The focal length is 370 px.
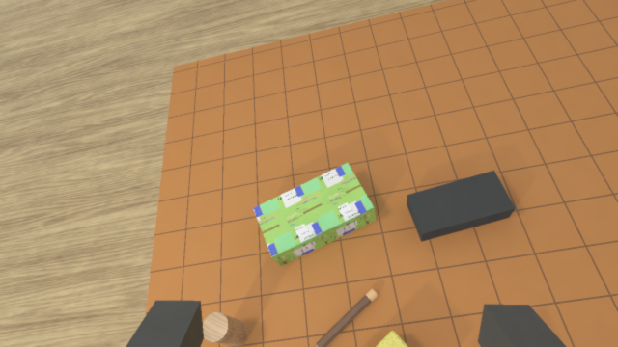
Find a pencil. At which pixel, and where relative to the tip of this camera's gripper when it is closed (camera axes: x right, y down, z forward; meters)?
(347, 319), offset (0.032, 0.115, 0.291)

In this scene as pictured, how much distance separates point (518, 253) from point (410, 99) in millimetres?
248

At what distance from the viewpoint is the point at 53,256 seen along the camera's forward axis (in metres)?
1.351

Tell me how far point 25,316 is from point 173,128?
112.8 cm

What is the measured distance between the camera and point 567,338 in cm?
36.5

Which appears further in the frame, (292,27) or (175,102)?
(292,27)

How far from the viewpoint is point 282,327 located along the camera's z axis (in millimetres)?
425

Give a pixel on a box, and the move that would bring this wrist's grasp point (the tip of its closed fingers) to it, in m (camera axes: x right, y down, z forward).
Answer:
[314, 214], offset (-0.004, 0.004, 0.325)

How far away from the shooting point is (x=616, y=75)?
1.607 feet

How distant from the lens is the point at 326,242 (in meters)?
0.457

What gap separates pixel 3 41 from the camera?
2138 mm

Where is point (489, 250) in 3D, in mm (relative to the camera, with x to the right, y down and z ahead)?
(203, 86, 419)

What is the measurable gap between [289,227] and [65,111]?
1738 mm

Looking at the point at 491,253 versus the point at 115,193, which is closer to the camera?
the point at 491,253

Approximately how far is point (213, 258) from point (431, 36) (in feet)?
1.539

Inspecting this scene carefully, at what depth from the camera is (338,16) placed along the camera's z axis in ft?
5.421

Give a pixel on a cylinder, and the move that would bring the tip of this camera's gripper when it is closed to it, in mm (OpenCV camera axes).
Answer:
(225,330), offset (-94, 113, 260)

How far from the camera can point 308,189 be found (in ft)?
1.500

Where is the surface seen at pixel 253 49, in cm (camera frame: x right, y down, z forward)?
(-9.9, -22.0, 66.1)

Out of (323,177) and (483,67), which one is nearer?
(323,177)

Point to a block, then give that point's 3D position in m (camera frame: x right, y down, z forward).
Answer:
(459, 205), at (0.170, 0.037, 0.422)
